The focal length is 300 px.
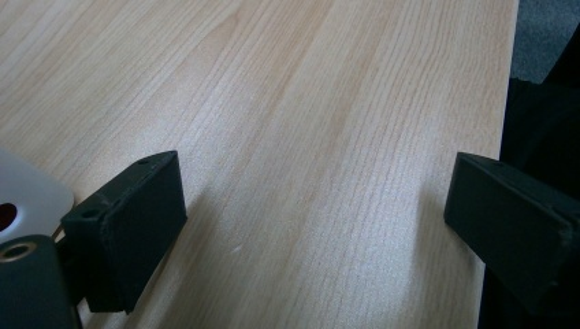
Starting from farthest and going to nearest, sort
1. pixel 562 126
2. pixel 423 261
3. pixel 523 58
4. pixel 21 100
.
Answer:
pixel 523 58
pixel 562 126
pixel 21 100
pixel 423 261

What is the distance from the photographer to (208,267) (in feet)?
0.308

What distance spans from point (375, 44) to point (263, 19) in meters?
0.053

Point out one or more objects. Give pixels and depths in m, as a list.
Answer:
- basket (28, 196): 0.082 m

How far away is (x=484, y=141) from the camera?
0.114 metres

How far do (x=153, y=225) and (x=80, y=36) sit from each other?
0.114 metres

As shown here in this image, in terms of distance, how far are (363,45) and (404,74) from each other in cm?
2.3

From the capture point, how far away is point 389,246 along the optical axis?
3.83 inches

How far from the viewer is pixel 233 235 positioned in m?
0.098

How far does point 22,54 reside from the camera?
130mm

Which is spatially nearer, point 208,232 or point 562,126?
point 208,232

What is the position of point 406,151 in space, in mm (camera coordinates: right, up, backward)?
(44, 5, -111)

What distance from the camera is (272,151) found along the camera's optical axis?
0.111m

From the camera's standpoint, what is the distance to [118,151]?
0.362 feet

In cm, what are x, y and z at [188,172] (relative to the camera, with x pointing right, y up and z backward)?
(-3.7, -0.3, -10.7)

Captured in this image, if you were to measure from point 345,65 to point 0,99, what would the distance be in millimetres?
143

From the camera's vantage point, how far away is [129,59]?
0.129 meters

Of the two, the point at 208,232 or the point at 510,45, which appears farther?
the point at 510,45
